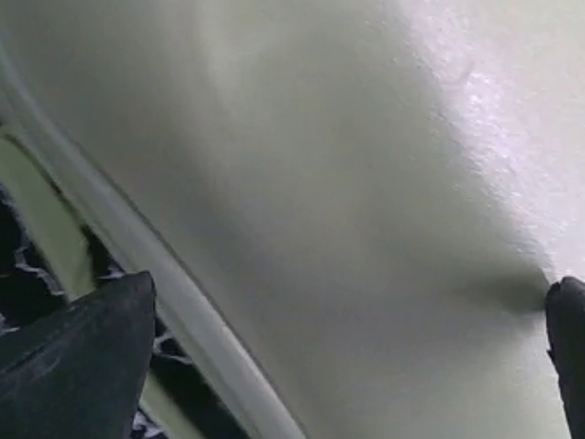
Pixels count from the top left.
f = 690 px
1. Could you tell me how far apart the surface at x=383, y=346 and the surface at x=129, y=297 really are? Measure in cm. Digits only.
5.2
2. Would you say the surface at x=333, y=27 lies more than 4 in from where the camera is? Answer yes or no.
Yes
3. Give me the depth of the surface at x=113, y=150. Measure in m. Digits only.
0.130
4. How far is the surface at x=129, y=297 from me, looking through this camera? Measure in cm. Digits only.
13.7
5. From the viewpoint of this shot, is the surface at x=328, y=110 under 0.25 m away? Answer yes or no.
Yes
